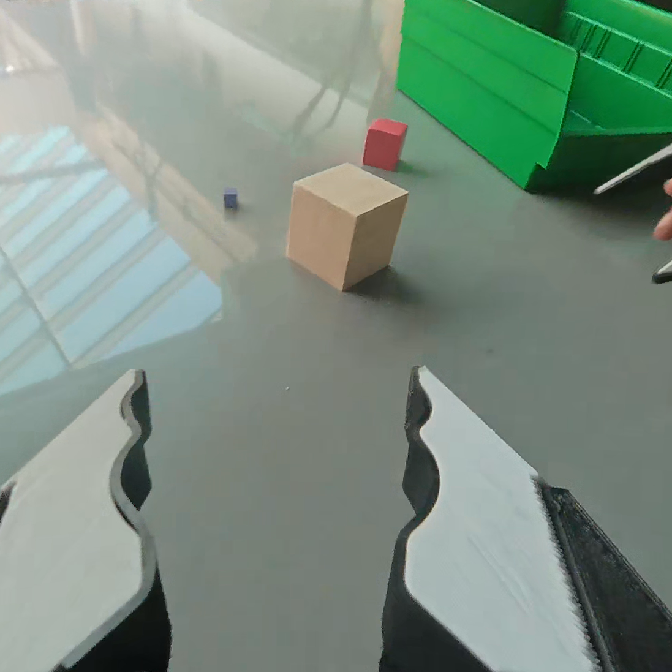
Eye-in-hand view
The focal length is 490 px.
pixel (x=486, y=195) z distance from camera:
46.7 centimeters
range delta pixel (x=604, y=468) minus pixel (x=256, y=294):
-6.5 centimeters
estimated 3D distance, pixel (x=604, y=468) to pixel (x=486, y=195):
28.4 centimeters
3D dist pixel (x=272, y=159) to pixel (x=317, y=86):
21.0 centimeters
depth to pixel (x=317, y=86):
62.8 centimeters
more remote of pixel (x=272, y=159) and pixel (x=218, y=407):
pixel (x=272, y=159)
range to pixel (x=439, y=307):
33.2 centimeters
